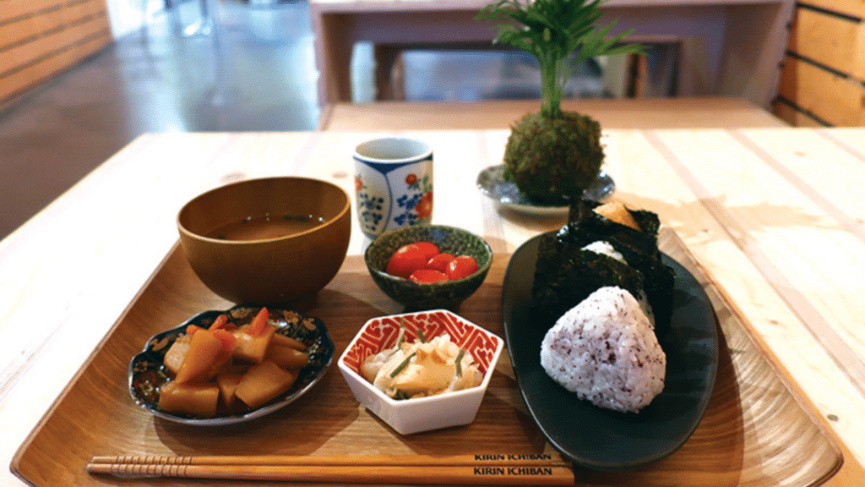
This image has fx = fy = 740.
Prompt: How wide must the gripper open to fit around the brown soup bowl @ (267,239)?
Response: about 4.4 inches

Prompt: Is it the brown soup bowl @ (267,239) or the black oval plate @ (599,423) that's closer to the camera?
Response: the black oval plate

Prompt: I'm about to grab the ceramic dish with red pattern. How wide is it?
Response: about 3.4 inches

Prompt: Before I go further, how long is the pair of chopsticks?
Response: about 9.4 inches

Prompt: Measure the wooden serving tray @ (338,425) to the ceramic dish with red pattern @ (416,334), straight line.
Response: about 2.8 inches

